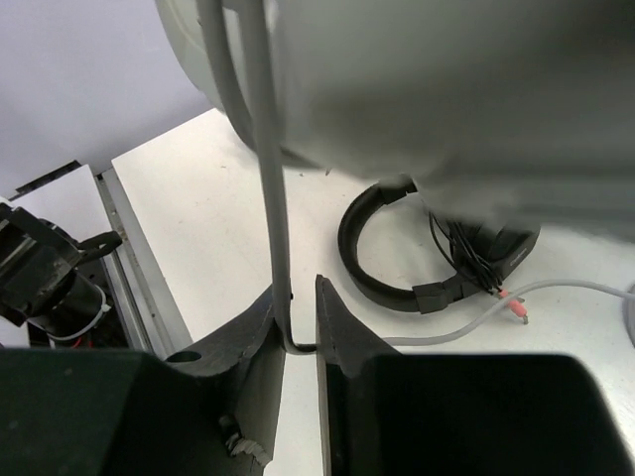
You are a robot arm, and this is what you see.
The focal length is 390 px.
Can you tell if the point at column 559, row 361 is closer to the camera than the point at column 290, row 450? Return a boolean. True
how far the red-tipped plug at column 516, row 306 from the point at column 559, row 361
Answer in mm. 319 millimetres.
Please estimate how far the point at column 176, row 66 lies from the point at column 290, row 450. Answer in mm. 568 millimetres.
